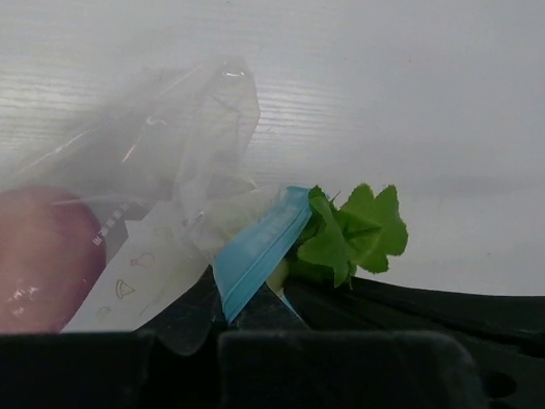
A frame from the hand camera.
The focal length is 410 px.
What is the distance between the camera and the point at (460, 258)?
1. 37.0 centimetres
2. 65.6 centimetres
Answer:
1.
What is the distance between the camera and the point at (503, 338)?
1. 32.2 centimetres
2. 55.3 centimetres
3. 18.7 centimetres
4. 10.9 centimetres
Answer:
4.
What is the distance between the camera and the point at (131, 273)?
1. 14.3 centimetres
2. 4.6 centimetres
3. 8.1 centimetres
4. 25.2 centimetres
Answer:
4.
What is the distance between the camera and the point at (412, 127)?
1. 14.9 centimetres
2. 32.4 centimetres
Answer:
2.
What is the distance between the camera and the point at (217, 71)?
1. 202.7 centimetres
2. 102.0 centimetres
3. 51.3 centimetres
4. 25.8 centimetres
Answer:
4.
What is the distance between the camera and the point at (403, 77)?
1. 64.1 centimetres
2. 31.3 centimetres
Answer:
2.
